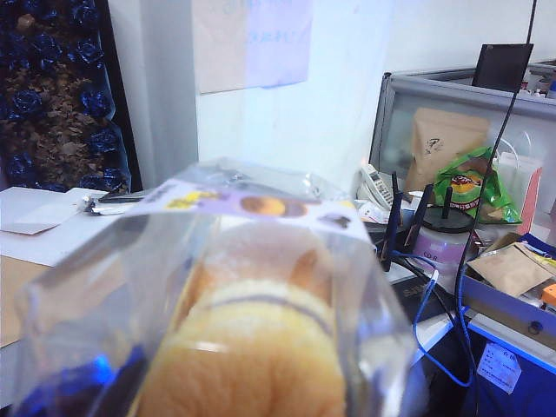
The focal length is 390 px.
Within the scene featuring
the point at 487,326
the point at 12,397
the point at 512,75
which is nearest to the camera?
the point at 12,397

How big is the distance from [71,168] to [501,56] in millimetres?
1473

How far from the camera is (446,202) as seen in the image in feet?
3.359

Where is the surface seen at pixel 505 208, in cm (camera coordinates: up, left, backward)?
(0.2, -55.7, -100.5)

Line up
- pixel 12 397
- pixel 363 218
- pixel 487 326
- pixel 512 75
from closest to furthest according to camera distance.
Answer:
pixel 12 397 < pixel 487 326 < pixel 363 218 < pixel 512 75

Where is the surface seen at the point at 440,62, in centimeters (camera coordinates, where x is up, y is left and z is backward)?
(58.6, -62.1, -158.5)

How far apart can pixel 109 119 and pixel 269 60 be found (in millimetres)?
334

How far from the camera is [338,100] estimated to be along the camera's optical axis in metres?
1.024

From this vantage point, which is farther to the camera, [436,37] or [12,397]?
[436,37]

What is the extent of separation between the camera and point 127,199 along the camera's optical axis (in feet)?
1.812

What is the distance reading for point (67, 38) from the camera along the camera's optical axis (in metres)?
0.648

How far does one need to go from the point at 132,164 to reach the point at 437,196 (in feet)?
2.532

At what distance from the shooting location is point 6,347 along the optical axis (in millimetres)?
311

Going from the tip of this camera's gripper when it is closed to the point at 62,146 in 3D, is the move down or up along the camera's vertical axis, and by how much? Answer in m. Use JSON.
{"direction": "up", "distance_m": 0.144}

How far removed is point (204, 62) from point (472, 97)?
794mm

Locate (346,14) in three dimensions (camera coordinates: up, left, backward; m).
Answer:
(0.456, -0.142, -0.925)

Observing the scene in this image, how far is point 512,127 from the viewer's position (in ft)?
3.539

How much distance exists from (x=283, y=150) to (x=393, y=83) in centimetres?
57.0

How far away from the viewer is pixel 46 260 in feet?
1.363

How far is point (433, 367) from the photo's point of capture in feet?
2.748

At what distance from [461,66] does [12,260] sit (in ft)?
5.892

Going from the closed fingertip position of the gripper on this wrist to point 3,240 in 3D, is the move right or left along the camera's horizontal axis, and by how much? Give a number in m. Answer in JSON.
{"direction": "left", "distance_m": 0.305}

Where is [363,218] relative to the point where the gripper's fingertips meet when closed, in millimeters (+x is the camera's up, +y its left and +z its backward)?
(13, -227, -1000)

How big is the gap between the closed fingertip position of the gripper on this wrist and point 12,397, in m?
0.270

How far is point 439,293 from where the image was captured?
844 mm

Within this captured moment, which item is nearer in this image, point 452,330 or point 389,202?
point 452,330
